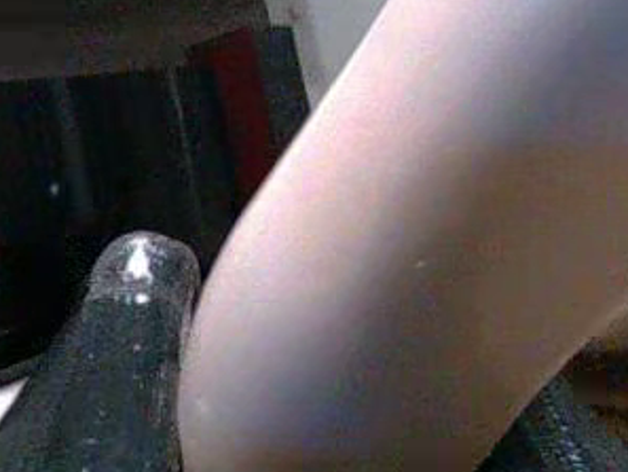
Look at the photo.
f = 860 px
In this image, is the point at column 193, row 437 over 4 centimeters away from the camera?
yes

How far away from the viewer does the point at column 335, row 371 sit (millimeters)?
62 millimeters

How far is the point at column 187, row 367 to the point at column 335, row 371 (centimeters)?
1.1 centimeters

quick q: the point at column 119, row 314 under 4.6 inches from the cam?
yes

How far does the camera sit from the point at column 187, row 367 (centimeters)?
6.2 centimeters

